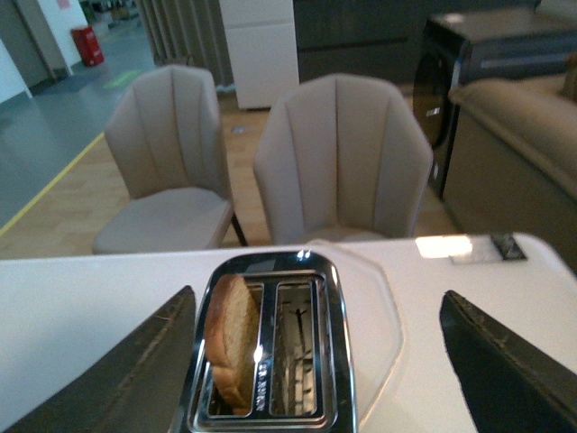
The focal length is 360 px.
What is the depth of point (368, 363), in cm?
50.9
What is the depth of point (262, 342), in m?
0.340
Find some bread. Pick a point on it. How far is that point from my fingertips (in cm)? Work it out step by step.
Where the fingertips would meet: at (316, 301), depth ≈ 10.0 cm
Bread: at (231, 324), depth ≈ 32.9 cm
Ahead = object depth - fingertip depth = 32.9 - 10.0 = 22.9 cm
Right of the fingertips ≈ -6.0 cm
Down from the fingertips ≈ 7.2 cm
Total distance = sqrt(ahead^2 + right^2 + down^2) = sqrt(22.9^2 + (-6.0)^2 + 7.2^2) = 24.7 cm
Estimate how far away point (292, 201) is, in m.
1.108
